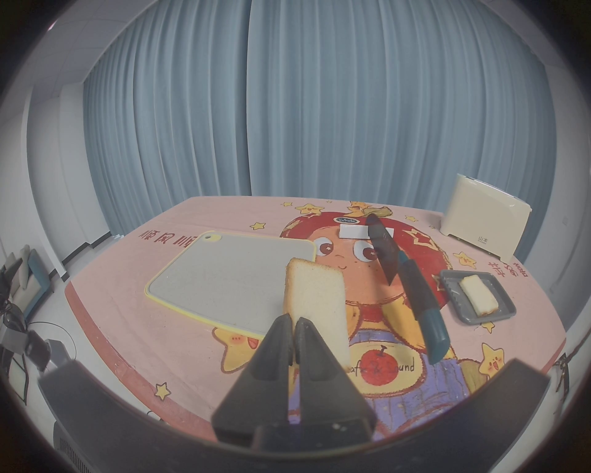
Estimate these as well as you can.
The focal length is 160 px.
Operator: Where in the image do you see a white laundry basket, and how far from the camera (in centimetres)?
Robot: This image doesn't seem to have a white laundry basket in it.
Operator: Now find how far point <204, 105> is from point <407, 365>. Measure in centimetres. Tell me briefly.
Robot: The direct distance between point <407, 365> and point <204, 105> works out to 143 centimeters.
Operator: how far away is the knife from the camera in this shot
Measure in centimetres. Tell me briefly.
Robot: The depth of the knife is 14 centimeters.
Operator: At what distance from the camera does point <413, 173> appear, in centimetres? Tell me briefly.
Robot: The z-distance from the camera to point <413, 173> is 81 centimeters.
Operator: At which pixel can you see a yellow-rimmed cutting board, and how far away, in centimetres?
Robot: <233, 276>, 23 centimeters
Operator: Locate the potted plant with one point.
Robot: The camera can't see the potted plant from here.
